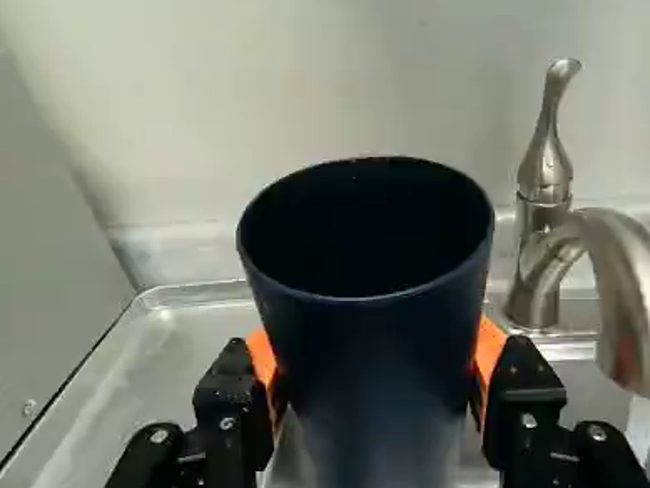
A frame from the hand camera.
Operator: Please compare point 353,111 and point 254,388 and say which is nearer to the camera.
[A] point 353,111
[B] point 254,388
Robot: B
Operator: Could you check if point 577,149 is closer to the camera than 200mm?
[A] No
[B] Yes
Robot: A
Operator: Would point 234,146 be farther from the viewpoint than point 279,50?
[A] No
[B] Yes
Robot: B
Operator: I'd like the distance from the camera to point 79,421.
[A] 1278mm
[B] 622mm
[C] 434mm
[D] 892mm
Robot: C
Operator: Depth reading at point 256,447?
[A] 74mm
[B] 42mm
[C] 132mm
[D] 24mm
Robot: C
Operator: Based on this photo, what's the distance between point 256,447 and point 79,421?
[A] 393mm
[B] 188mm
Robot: A
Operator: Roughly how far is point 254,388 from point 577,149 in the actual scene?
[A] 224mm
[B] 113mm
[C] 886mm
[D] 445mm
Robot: D
